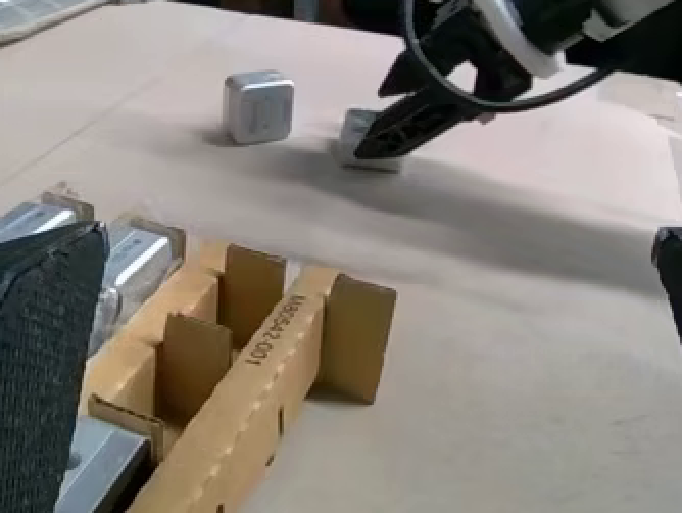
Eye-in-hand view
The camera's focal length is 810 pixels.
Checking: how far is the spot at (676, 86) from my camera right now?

67.3 centimetres.

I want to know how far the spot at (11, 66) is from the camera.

58.3 centimetres.

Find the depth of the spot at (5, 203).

41.3 centimetres.

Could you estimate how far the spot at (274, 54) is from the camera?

65.3 centimetres.

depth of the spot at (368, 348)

29.9 centimetres.

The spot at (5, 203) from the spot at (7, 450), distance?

37.4 centimetres.

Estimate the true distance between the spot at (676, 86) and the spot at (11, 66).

53.2 centimetres.

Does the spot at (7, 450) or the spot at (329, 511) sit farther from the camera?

The spot at (329, 511).

